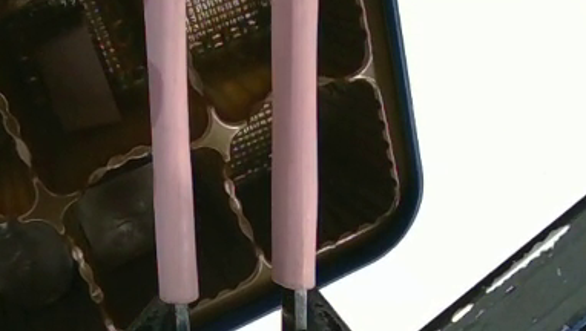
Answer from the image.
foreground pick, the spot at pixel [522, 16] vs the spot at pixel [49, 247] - the spot at pixel [49, 247]
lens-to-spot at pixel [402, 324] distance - 283 millimetres
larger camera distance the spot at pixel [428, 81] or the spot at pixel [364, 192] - the spot at pixel [428, 81]
